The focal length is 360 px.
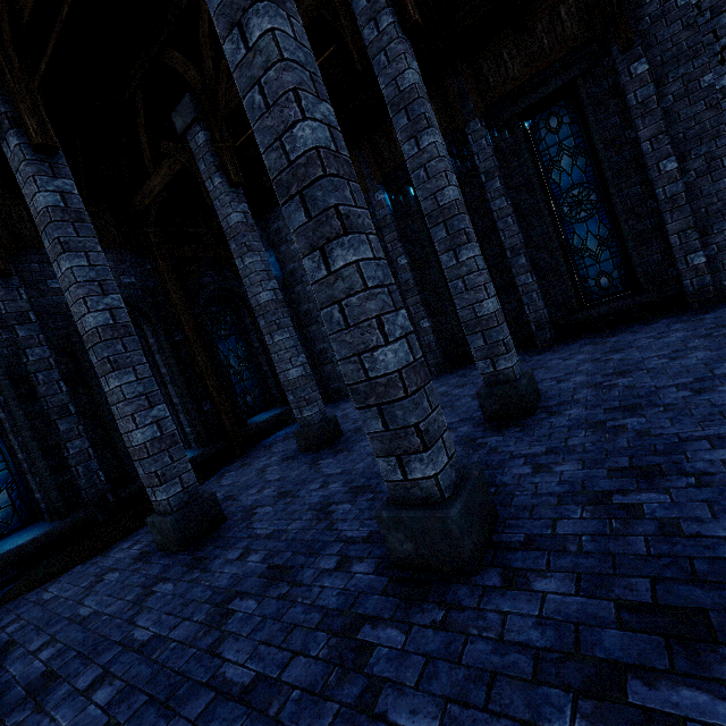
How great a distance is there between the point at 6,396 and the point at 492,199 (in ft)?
35.7

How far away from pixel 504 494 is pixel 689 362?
143 inches

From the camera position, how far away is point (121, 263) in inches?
346

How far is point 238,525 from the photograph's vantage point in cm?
502

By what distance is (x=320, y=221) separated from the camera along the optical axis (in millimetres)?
2562

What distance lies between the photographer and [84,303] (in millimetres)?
4699

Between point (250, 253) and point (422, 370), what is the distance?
557cm

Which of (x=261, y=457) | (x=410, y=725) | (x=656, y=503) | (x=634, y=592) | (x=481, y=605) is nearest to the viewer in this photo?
(x=410, y=725)

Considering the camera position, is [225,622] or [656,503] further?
[225,622]

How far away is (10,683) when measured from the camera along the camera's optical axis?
3.32m

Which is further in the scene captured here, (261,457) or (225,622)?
(261,457)

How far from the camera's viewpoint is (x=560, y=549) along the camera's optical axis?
2.51 meters

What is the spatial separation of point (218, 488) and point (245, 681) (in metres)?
5.41

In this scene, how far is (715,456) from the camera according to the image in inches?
113

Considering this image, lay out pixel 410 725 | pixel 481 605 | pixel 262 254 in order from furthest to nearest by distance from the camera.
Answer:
pixel 262 254, pixel 481 605, pixel 410 725

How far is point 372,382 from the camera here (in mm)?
2654

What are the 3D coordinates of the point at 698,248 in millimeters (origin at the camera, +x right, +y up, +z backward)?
(6702, 2279, -7258)

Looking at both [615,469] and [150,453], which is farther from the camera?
[150,453]

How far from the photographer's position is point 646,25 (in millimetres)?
6906

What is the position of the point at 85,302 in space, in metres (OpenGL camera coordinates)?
(-3.59, 0.79, -4.70)

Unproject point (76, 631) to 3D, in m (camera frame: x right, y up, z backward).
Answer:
(-3.00, -2.81, -3.81)

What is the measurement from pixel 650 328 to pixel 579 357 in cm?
169

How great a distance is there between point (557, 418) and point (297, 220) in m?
4.01
